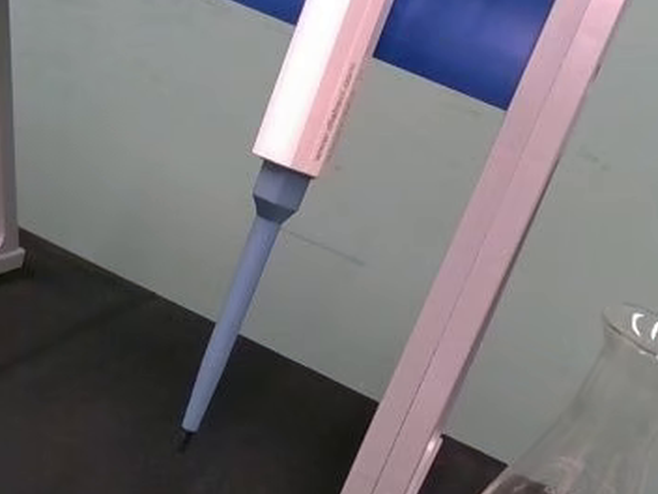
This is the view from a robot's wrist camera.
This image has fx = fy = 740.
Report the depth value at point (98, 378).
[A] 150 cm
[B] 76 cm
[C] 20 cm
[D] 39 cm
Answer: D
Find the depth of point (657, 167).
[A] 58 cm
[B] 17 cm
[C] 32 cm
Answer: A
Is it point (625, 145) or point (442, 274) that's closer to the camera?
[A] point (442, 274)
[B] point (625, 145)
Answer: A
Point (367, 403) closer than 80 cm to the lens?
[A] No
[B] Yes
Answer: B
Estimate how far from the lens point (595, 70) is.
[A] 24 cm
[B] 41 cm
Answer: A
